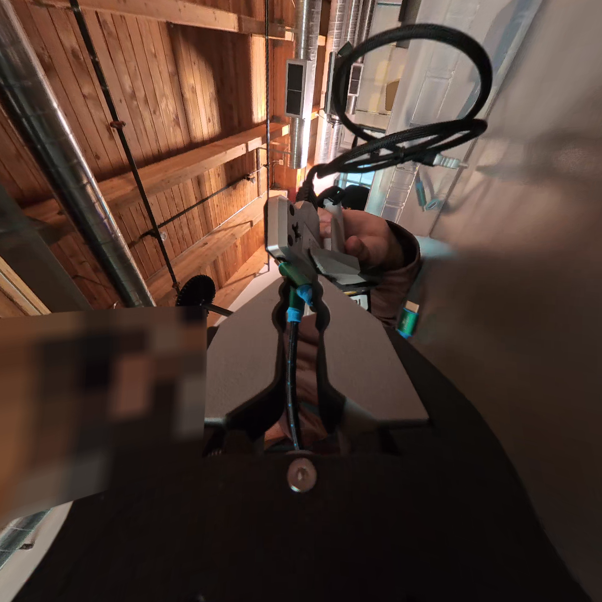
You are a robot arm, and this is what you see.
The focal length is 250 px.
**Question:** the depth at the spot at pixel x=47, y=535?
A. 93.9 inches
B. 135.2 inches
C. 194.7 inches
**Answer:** A

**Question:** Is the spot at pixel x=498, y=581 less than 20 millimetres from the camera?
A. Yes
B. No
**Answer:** B

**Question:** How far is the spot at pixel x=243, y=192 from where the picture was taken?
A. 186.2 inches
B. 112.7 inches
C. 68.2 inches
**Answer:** A

